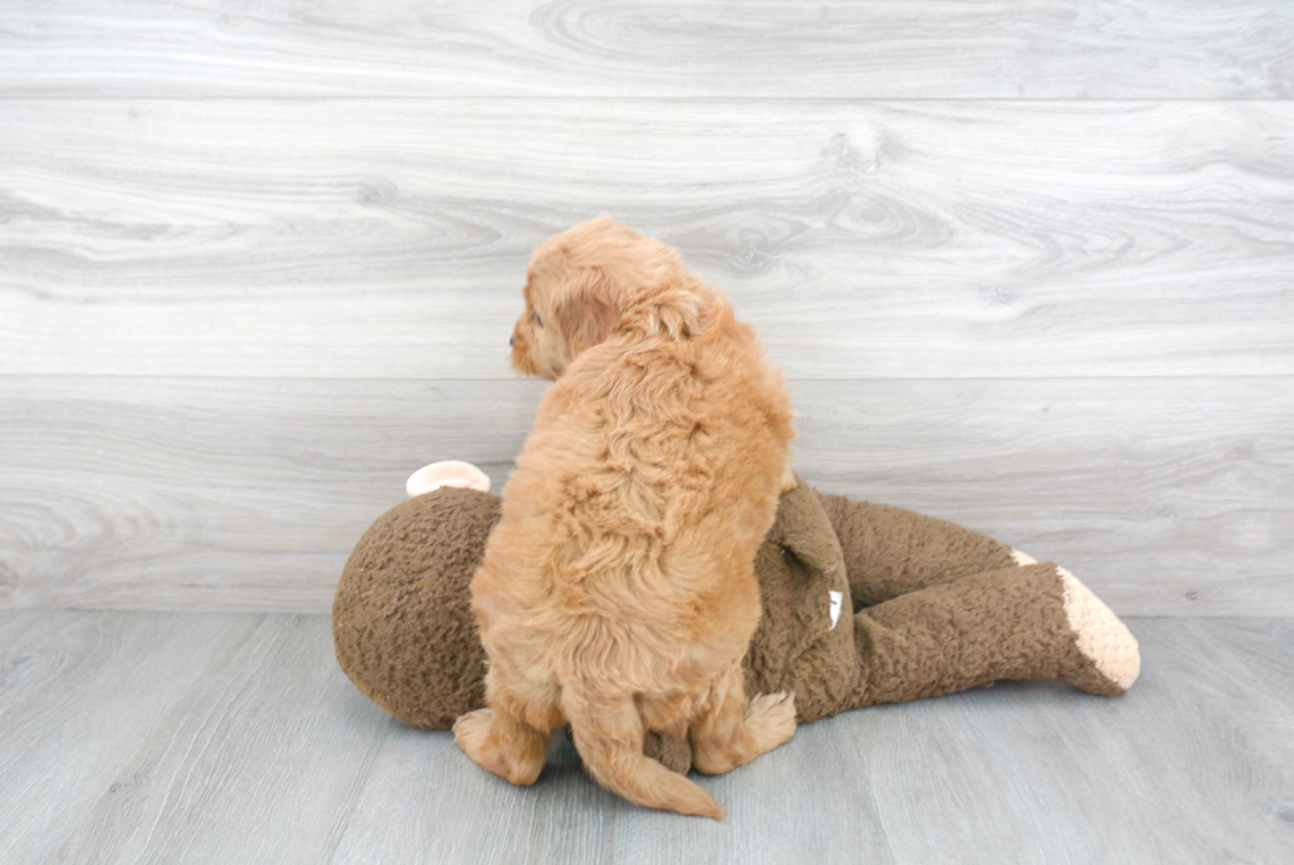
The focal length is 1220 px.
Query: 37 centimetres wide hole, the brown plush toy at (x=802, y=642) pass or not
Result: Yes
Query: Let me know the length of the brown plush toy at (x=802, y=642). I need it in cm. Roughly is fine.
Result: 49 centimetres
